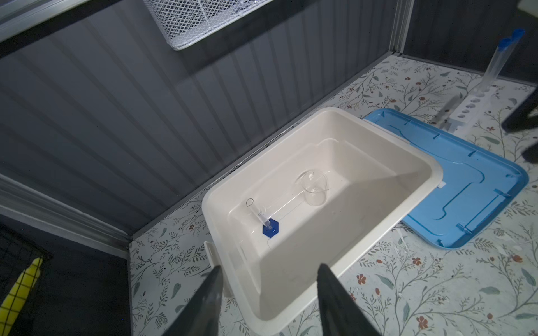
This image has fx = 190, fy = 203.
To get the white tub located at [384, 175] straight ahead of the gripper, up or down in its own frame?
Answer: Down.
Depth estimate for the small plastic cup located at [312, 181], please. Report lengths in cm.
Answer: 49.2 centimetres.
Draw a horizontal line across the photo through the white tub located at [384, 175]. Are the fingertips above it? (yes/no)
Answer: No.
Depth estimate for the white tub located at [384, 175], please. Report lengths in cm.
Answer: 35.5 centimetres.
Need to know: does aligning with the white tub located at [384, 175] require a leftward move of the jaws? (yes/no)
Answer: No.
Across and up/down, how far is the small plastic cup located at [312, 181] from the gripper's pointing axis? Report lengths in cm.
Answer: 11.9 centimetres to the right, then 16.2 centimetres down.
